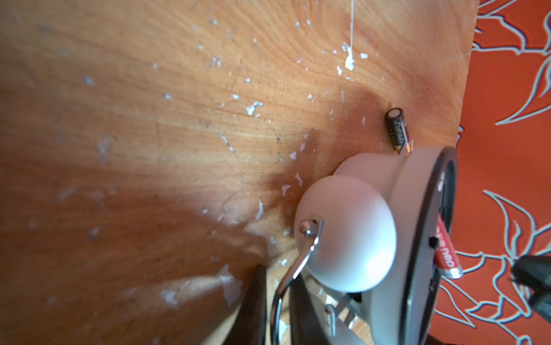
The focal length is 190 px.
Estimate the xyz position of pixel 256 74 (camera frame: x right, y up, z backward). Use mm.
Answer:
(-9, 37, -82)

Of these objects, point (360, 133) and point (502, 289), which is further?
point (502, 289)

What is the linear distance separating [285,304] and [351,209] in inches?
2.94

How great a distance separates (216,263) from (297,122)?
7.2 centimetres

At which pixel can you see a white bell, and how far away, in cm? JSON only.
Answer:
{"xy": [346, 233], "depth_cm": 7.4}

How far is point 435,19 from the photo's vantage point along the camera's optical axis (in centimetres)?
24.4

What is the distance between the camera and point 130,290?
0.060 meters

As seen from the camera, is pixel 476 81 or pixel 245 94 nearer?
pixel 245 94

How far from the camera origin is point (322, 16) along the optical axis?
0.104 meters

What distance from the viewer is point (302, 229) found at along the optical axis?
3.16 inches

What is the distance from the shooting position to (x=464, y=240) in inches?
21.15

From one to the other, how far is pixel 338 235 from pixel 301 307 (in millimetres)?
28

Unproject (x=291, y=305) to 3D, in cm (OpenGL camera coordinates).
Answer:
(0.5, -4.8, -7.2)

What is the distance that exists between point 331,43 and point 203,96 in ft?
0.277

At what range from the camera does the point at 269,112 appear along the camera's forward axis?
0.290 feet

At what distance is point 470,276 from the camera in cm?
53.2

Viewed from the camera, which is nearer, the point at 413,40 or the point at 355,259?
the point at 355,259

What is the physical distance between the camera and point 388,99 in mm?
176
